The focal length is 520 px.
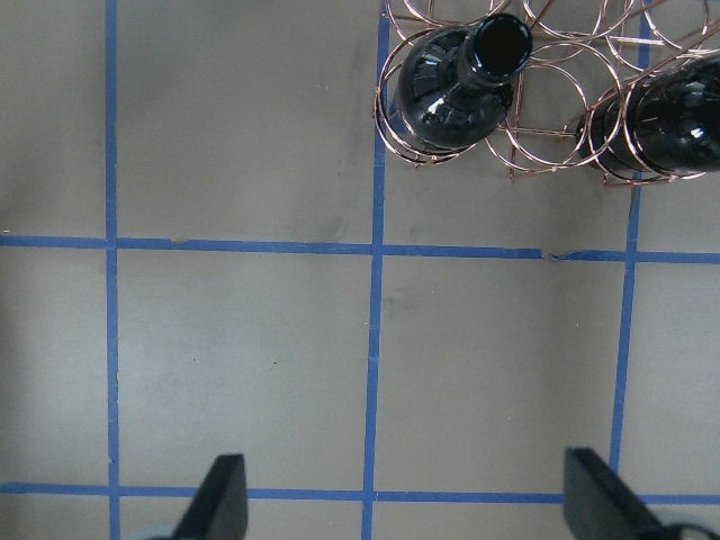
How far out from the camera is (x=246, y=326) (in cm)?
48.7

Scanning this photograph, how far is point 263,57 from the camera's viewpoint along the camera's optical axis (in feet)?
1.522

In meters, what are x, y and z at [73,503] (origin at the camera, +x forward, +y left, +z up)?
(0.500, 0.284, -0.229)

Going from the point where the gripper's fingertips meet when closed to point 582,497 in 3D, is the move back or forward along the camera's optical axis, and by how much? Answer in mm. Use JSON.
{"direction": "back", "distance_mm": 26}

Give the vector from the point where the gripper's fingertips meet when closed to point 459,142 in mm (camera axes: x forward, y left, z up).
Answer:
(164, -47, 138)

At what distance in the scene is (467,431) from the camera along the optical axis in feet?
1.640

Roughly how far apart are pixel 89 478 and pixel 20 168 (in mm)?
299

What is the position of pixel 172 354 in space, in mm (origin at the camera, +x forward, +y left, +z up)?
(488, 182, -83)

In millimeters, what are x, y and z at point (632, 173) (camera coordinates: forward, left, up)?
(455, -233, 82)

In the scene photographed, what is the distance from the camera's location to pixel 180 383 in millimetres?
491

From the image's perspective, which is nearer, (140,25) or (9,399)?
(140,25)

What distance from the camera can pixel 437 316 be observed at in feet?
1.604

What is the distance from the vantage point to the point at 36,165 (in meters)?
0.469

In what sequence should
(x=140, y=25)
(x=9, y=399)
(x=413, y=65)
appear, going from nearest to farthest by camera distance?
(x=413, y=65) → (x=140, y=25) → (x=9, y=399)

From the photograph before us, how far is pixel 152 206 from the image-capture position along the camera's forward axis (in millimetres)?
475

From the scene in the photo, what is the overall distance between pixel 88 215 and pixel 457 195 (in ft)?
1.110

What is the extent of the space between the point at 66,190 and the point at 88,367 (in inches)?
6.50

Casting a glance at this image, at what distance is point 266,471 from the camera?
50.0 cm

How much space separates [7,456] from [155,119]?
35.1cm

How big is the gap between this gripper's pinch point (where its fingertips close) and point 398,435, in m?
0.355

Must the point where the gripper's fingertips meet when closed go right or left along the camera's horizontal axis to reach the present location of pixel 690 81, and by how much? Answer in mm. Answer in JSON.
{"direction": "right", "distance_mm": 191}

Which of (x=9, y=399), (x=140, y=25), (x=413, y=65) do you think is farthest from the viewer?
(x=9, y=399)

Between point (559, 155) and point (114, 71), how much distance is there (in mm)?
409

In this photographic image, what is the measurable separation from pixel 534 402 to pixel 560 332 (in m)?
0.072

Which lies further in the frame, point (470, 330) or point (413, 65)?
point (470, 330)

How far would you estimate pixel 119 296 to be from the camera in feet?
1.581

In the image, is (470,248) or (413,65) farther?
(470,248)
